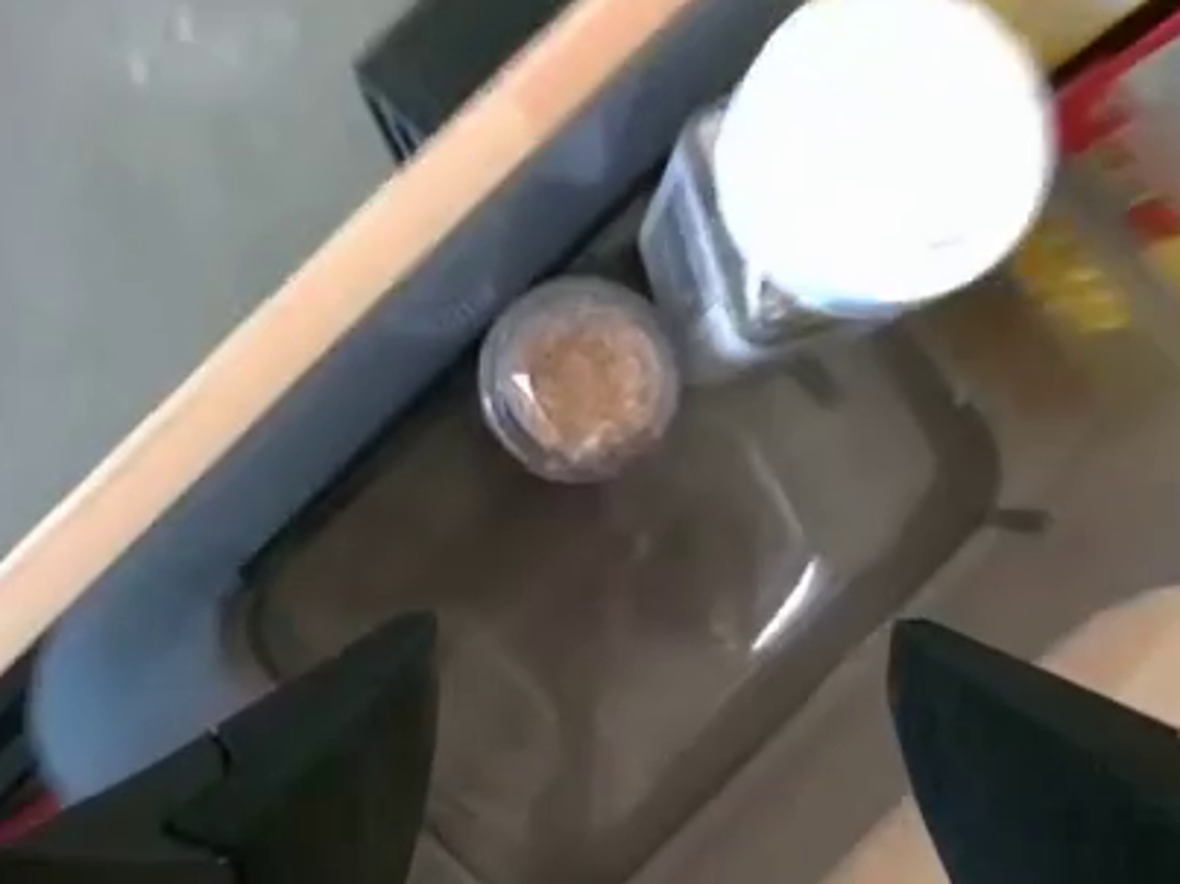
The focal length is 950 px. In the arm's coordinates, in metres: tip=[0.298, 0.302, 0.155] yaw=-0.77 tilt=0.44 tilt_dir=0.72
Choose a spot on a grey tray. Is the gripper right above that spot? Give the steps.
Grey tray: at (604, 683)
Spot straight below the gripper: (606, 612)
Offset right in the picture ~ 0.000 m
Offset up in the picture ~ -0.018 m
Picture right, in the arm's axes = (cos(yaw), sin(yaw)) = (cos(-0.77), sin(-0.77)) = (0.718, -0.696)
Picture up, in the arm's axes = (-sin(yaw), cos(yaw)) = (0.696, 0.718)
Move = offset right * picture right + offset up * picture up = 0.000 * (0.718, -0.696) + (-0.018) * (0.696, 0.718) = (-0.013, -0.013) m
New position = tip + move = (0.298, 0.302) + (-0.013, -0.013) = (0.285, 0.289) m
Length of the move = sqrt((-0.013)**2 + (-0.013)**2) = 0.018 m
Lined up (within 0.02 m)? 0.018 < 0.02, so yes
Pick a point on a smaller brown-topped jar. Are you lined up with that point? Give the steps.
Smaller brown-topped jar: at (575, 379)
Spot straight below the gripper: (606, 612)
Offset right in the picture ~ -0.009 m
Offset up in the picture ~ 0.045 m
Picture right, in the arm's axes = (cos(yaw), sin(yaw)) = (cos(-0.77), sin(-0.77)) = (0.718, -0.696)
Picture up, in the arm's axes = (-sin(yaw), cos(yaw)) = (0.696, 0.718)
Move = offset right * picture right + offset up * picture up = -0.009 * (0.718, -0.696) + 0.045 * (0.696, 0.718) = (0.025, 0.039) m
New position = tip + move = (0.298, 0.302) + (0.025, 0.039) = (0.323, 0.341) m
Length of the move = sqrt(0.025**2 + 0.039**2) = 0.046 m
Lined up (within 0.02 m)? 0.046 >= 0.02, so no
